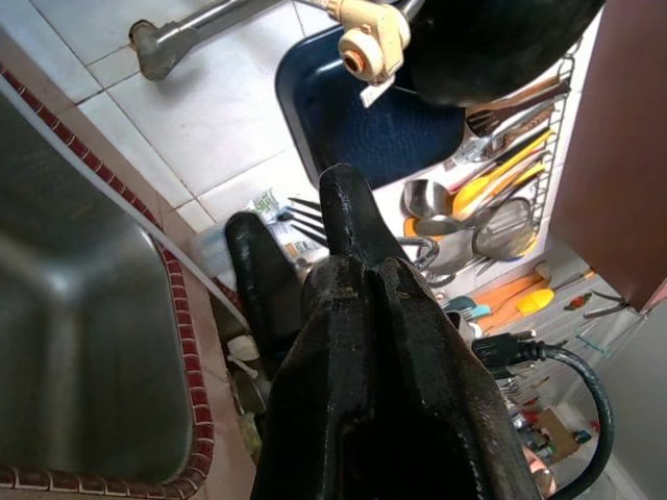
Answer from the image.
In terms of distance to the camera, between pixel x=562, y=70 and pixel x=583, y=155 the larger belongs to pixel x=583, y=155.
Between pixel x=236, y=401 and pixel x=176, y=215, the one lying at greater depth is pixel x=176, y=215.
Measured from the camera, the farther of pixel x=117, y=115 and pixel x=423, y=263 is pixel x=423, y=263.
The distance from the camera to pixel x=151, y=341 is 460 mm.
